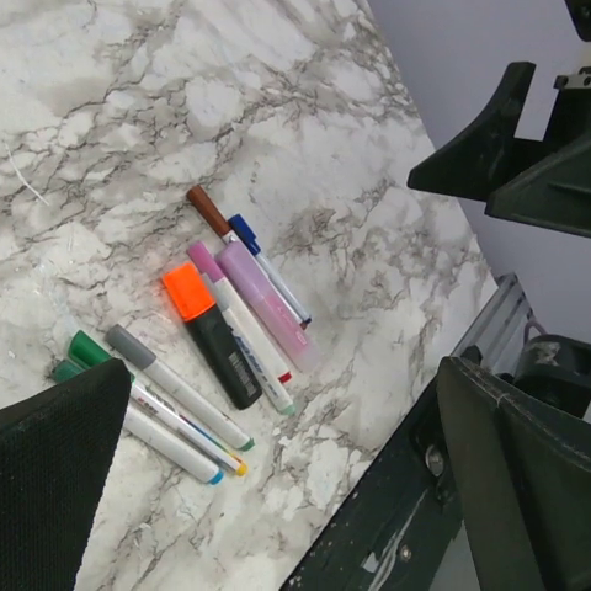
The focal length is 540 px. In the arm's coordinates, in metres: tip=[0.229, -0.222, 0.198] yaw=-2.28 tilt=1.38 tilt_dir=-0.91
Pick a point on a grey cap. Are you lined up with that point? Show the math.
Grey cap: pixel (123, 341)
Where the gripper would land, going straight down: (27, 446)
Error right in the image: about 0.039 m
Error up in the image: about 0.065 m
Image right, in the arm's axes = (cos(yaw), sin(yaw)) = (cos(-2.28), sin(-2.28)) = (-0.651, -0.759)
Image up, in the arm's axes = (-sin(yaw), cos(yaw)) = (0.759, -0.651)
Move = error right * image right + error up * image up = 0.039 * (-0.651, -0.759) + 0.065 * (0.759, -0.651) = (0.024, -0.072) m
Goal = tip + move = (0.229, -0.222) + (0.024, -0.072) = (0.253, -0.294) m
Length of the move = sqrt(0.024^2 + (-0.072)^2) = 0.076 m
Lined up (within 0.02 m)? 0.076 >= 0.02, so no
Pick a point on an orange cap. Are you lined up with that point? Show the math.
Orange cap: pixel (185, 283)
Where the gripper would land, going straight down: (27, 446)
Error right in the image: about 0.072 m
Error up in the image: about 0.112 m
Image right, in the arm's axes = (cos(yaw), sin(yaw)) = (cos(-2.28), sin(-2.28)) = (-0.651, -0.759)
Image up, in the arm's axes = (-sin(yaw), cos(yaw)) = (0.759, -0.651)
Move = error right * image right + error up * image up = 0.072 * (-0.651, -0.759) + 0.112 * (0.759, -0.651) = (0.038, -0.128) m
Goal = tip + move = (0.229, -0.222) + (0.038, -0.128) = (0.267, -0.350) m
Length of the move = sqrt(0.038^2 + (-0.128)^2) = 0.134 m
Lined up (within 0.02 m)? 0.134 >= 0.02, so no
